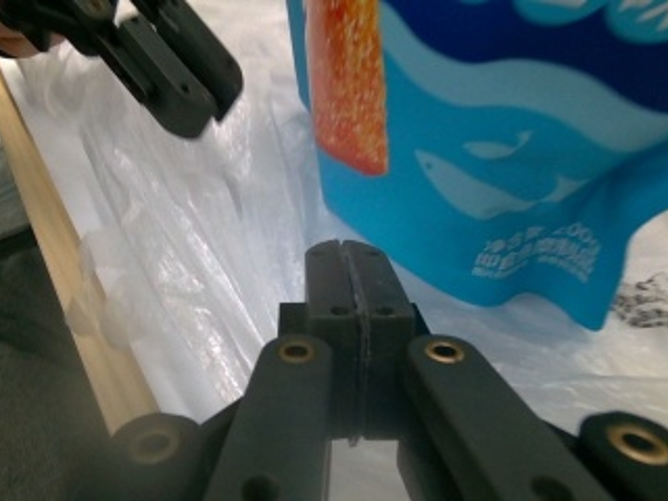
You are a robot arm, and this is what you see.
nearer to lens (the spot at pixel (19,297) / the spot at pixel (115,318)): The spot at pixel (115,318)
the spot at pixel (38,211) behind the spot at pixel (245,328) (depth): 57 mm
the spot at pixel (408,211) distance from lens: 139 mm
lens-to-spot at pixel (295,330) distance: 82 mm
the spot at pixel (418,134) distance from viewpoint: 117 mm
dist the spot at pixel (115,318) to the spot at pixel (245,328): 50 mm
